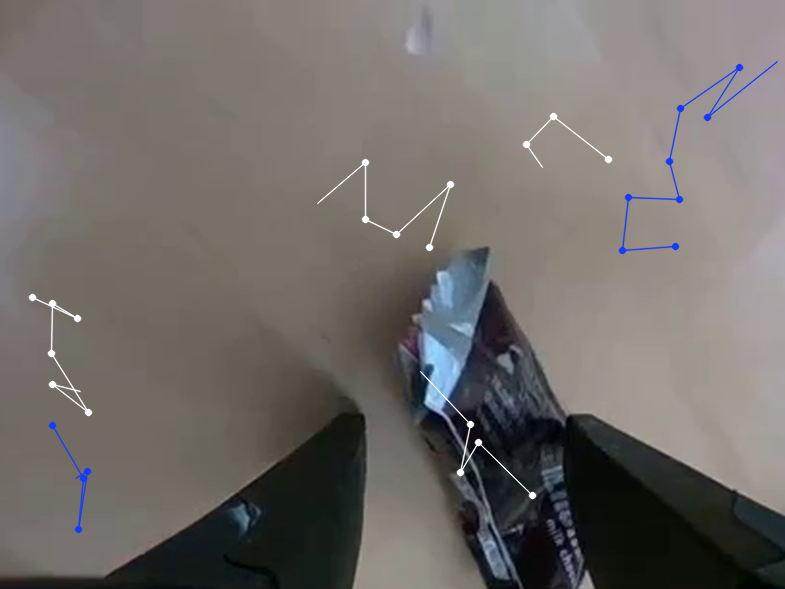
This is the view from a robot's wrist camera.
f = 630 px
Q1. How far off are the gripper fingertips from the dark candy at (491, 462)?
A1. 0.8 centimetres.

